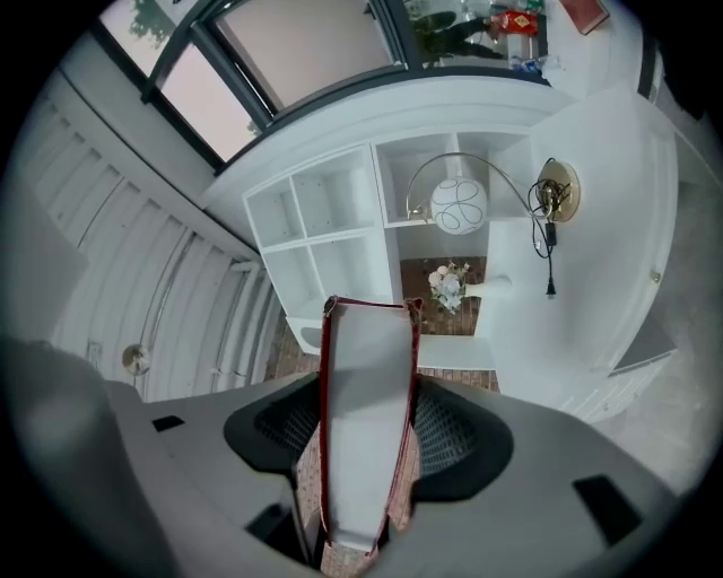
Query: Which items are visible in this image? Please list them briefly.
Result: Gripper, red-edged white object, shelves, lamp, power cord, flowers, window
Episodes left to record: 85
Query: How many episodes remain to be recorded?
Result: 85 episodes
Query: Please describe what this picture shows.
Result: A wide-angle view from a gripper shows it holding a white object with dark red edges in front of white shelving, with a lamp, flowers and a dark-framed window beyond.
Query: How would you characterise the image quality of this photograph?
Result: The image has strong fisheye distortion with dark corners, and the scene is adequately lit.
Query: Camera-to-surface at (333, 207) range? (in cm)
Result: 89.5 cm.
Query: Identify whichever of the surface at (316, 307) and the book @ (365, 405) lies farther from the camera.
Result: The surface at (316, 307).
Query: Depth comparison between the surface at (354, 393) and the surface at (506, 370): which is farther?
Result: The surface at (506, 370).
